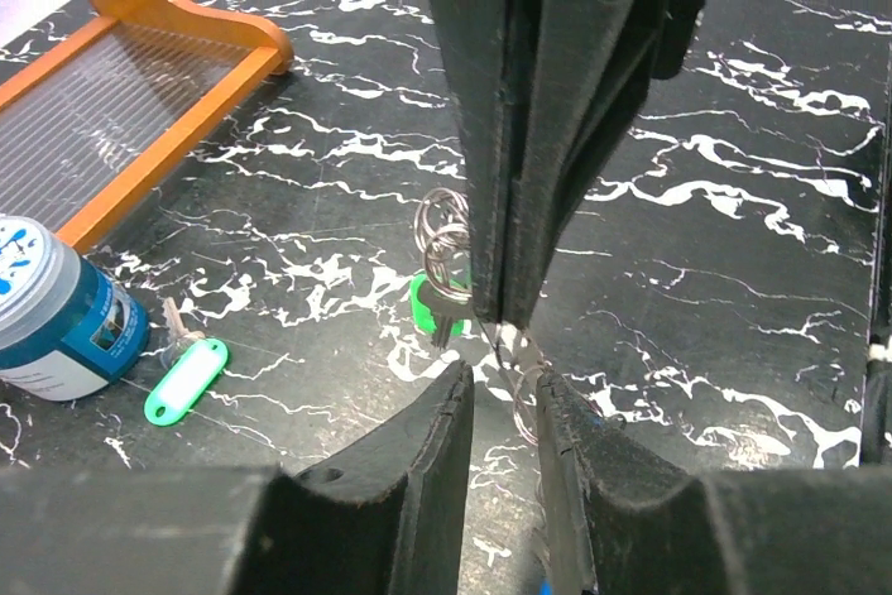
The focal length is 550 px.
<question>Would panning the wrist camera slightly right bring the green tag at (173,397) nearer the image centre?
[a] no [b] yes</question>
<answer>[a]</answer>
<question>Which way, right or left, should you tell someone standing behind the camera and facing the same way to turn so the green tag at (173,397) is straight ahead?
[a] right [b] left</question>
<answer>[b]</answer>
